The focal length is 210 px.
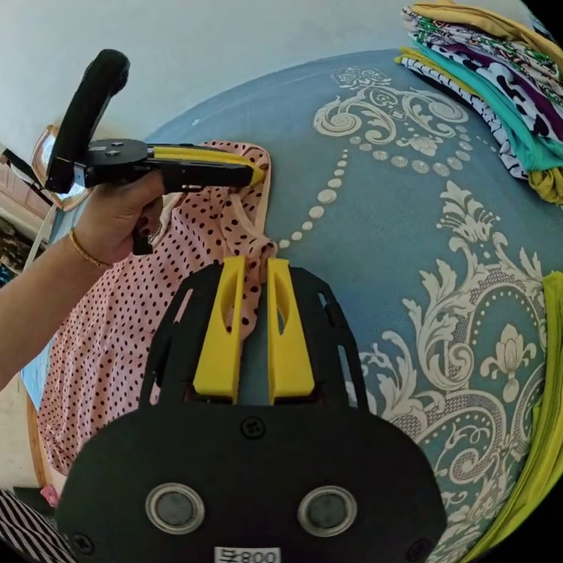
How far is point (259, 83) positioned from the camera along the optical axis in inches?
13.25

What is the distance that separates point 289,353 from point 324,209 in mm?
154

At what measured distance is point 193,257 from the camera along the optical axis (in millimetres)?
220

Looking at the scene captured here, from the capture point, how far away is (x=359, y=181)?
0.614 ft

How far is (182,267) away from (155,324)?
2.84 inches

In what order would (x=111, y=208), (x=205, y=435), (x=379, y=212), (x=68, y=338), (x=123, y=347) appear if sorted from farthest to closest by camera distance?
(x=68, y=338) > (x=123, y=347) > (x=379, y=212) > (x=111, y=208) > (x=205, y=435)

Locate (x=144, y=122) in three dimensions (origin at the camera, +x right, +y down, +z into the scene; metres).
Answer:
(-0.404, -0.482, 0.437)

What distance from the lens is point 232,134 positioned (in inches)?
11.43

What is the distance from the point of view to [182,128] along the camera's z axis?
37.9 centimetres

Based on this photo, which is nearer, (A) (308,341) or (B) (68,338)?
(A) (308,341)

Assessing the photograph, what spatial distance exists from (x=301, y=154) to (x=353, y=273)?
160 millimetres

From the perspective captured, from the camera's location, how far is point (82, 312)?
0.275 meters

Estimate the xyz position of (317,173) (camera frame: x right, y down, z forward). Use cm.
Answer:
(4.1, -11.4, 20.7)

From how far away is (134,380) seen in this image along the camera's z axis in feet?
0.614

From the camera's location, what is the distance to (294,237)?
0.191 meters

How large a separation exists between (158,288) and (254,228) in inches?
5.36

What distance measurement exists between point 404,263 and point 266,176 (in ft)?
0.555

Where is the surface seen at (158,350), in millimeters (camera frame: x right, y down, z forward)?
(-44, 26, 66)

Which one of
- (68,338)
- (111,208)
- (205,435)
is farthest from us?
(68,338)

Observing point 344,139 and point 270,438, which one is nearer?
point 270,438

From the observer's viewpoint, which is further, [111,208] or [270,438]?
[111,208]

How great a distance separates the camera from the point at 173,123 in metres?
0.420

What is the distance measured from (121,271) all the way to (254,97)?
0.406 metres
